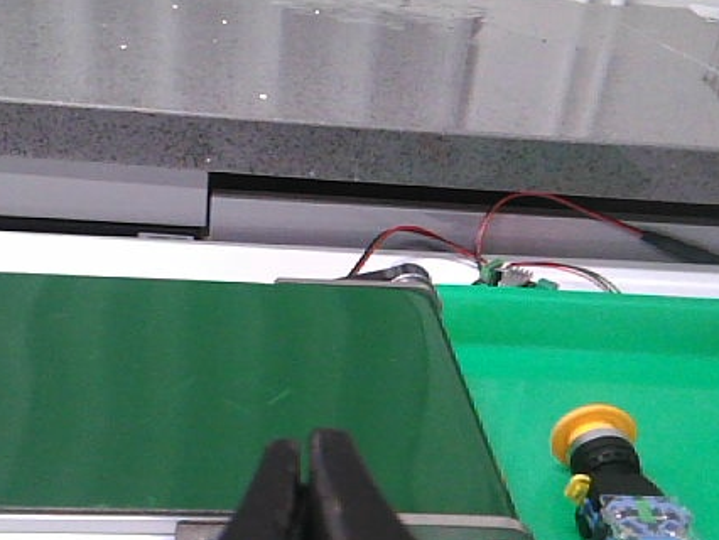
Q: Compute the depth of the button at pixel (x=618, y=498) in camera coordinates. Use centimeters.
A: It's 34.3 centimeters away.
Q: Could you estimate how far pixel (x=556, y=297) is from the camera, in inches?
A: Depth: 19.2 inches.
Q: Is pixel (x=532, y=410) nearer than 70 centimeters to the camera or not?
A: yes
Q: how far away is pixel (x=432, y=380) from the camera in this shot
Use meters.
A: I'd say 0.337 meters.
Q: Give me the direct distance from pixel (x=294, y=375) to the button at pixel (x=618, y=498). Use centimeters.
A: ~13.9 centimeters
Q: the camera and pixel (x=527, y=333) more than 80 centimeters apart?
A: no
